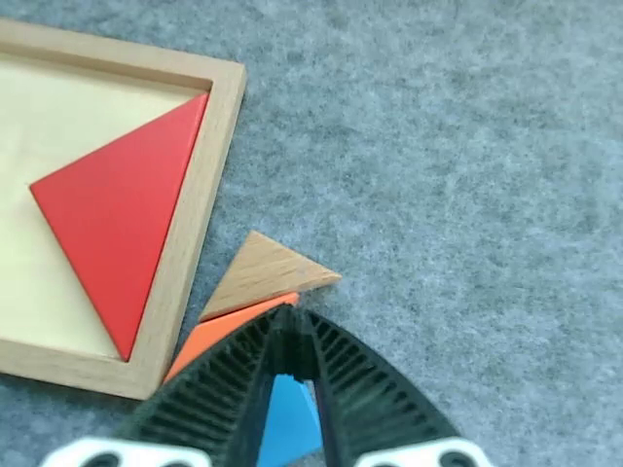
distance camera to the plain wooden triangle @ column 264, row 272 ... 14.2 cm.
range delta the surface at column 452, row 35 minus the surface at column 497, row 266 ... 2.7 cm.
depth reading for the surface at column 43, row 300 ... 14.3 cm.
depth to the surface at column 383, row 161 ... 16.5 cm.
the surface at column 597, row 281 vs the surface at column 358, row 413 farther ... The surface at column 597, row 281.
true distance the surface at column 383, row 161 to the plain wooden triangle @ column 264, row 272 ... 6.2 cm.
distance the surface at column 597, row 281 to the surface at column 443, row 450 ... 11.3 cm.
